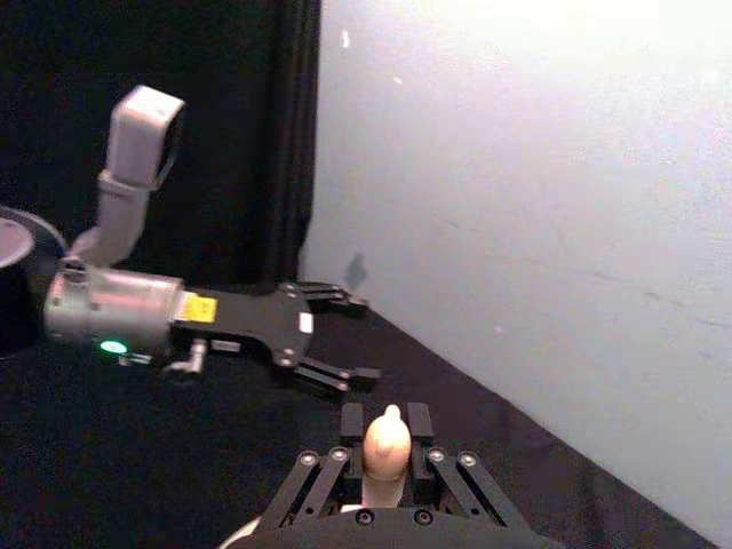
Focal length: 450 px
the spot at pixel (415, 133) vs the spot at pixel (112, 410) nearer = spot at pixel (112, 410)
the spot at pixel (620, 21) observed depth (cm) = 41.0
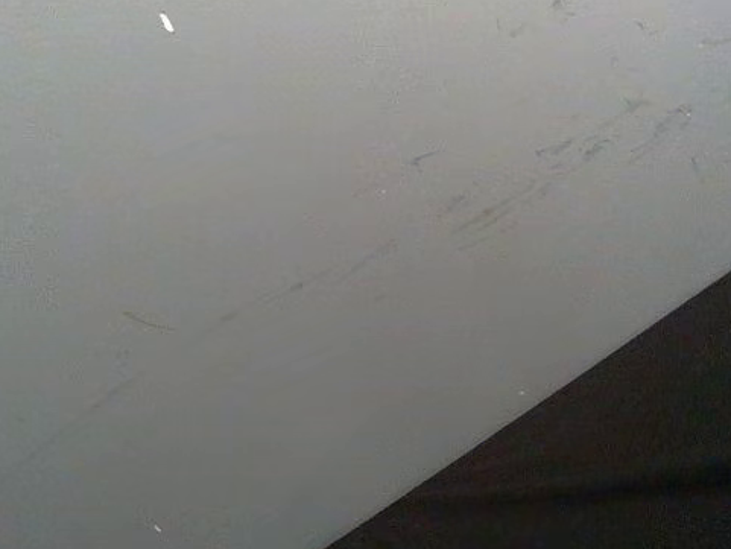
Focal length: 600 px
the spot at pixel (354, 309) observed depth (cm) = 39.8
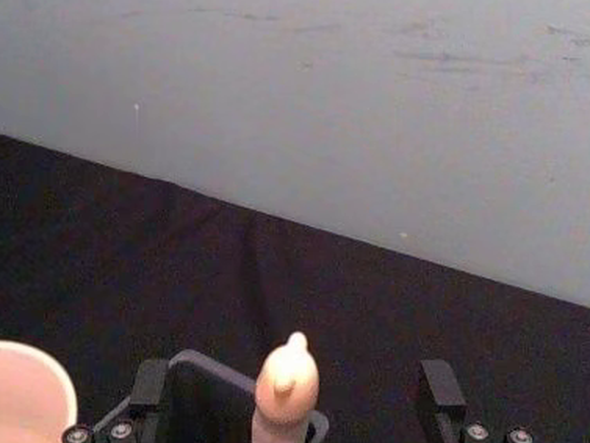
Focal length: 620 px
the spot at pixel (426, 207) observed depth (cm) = 47.5
